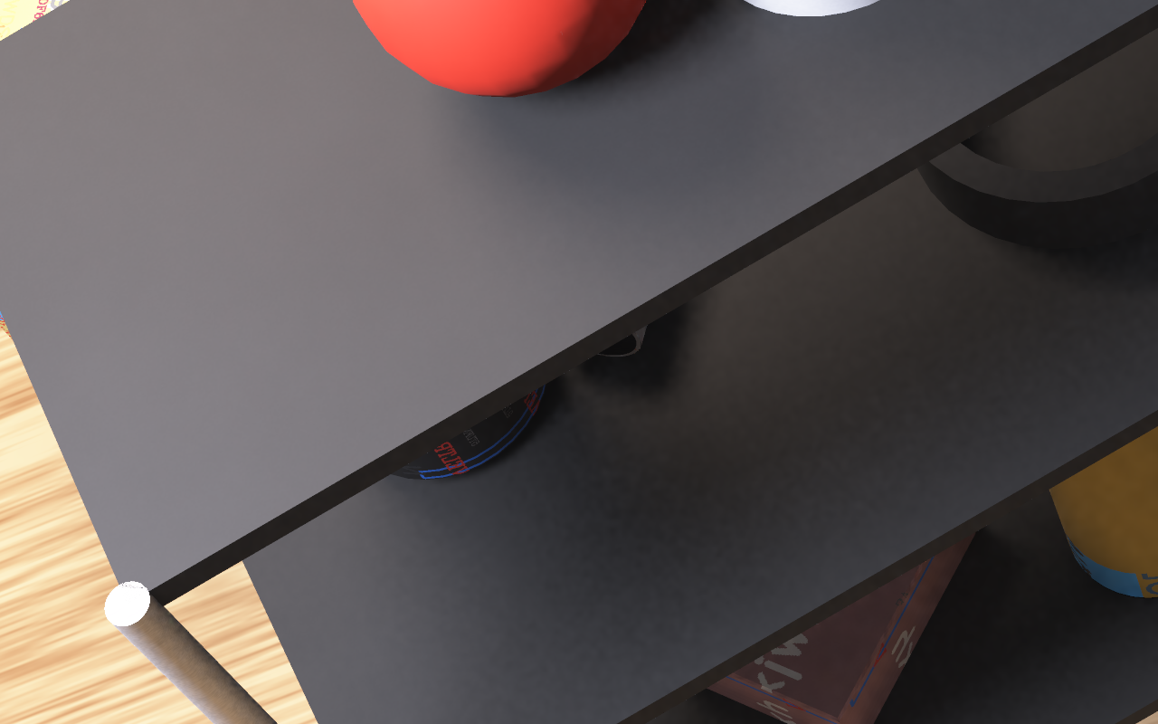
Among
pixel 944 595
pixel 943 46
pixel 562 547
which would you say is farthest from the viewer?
pixel 944 595

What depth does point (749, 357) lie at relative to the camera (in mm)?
844

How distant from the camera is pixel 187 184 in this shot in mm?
721

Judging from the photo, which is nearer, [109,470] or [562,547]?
[109,470]

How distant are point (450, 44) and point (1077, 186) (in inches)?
8.52

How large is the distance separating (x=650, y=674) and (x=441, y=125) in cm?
17.5

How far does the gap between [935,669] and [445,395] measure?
0.33 meters

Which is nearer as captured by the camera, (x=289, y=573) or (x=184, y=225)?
(x=184, y=225)

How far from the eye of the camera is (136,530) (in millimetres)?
678

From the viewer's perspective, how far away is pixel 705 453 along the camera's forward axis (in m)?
0.83

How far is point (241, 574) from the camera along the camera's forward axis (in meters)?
1.06

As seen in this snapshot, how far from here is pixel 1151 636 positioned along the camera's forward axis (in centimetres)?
94.6

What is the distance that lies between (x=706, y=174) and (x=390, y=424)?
3.46 inches

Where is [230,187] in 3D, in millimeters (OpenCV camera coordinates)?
(-80, -40, 716)

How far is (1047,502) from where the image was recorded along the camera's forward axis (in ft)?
3.21

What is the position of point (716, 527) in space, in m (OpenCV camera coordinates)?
(0.036, 0.044, 0.822)

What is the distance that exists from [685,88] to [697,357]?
0.17m

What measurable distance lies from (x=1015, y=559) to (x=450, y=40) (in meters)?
0.37

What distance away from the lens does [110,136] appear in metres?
0.73

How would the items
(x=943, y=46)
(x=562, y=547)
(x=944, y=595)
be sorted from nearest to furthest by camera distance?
(x=943, y=46) → (x=562, y=547) → (x=944, y=595)

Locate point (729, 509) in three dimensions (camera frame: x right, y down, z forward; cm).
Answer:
(4.0, 3.9, 82.4)

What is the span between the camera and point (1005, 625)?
37.84 inches
